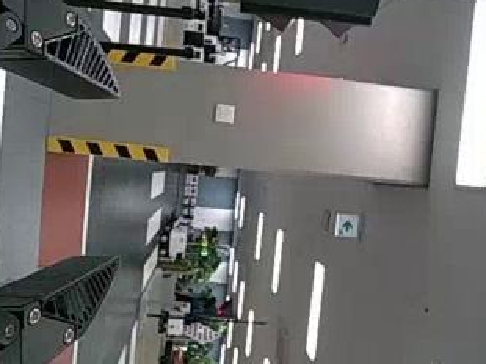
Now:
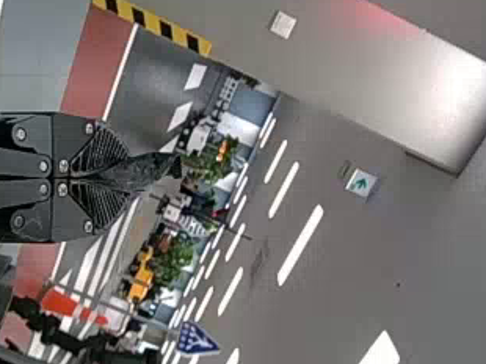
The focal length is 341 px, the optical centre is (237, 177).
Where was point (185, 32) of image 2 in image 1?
[141, 147]
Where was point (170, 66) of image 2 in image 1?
[132, 182]
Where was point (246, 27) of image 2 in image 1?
[194, 126]
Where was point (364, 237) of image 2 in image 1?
[372, 276]
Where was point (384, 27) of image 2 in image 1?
[309, 88]
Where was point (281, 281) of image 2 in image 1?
[312, 355]
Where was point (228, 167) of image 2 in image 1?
[215, 258]
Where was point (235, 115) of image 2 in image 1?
[206, 206]
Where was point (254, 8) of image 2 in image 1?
[195, 109]
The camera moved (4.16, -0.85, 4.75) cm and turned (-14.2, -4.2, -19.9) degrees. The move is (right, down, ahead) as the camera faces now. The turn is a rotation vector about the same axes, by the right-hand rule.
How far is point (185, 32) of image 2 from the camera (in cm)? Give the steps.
Same point in image 1: (141, 147)
Lens distortion: small
Corrected for the turn = (141, 147) rotated by (14.2, 4.2, 19.9) degrees = (193, 32)
Parallax in x = 193 - 185 = 8 px, too small to triangulate
Estimated depth ≈ 211.8 cm
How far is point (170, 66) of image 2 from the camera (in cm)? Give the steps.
Same point in image 1: (132, 182)
Lens distortion: small
Corrected for the turn = (132, 182) rotated by (14.2, 4.2, 19.9) degrees = (174, 65)
Parallax in x = 174 - 170 = 4 px, too small to triangulate
Estimated depth ≈ 485.2 cm
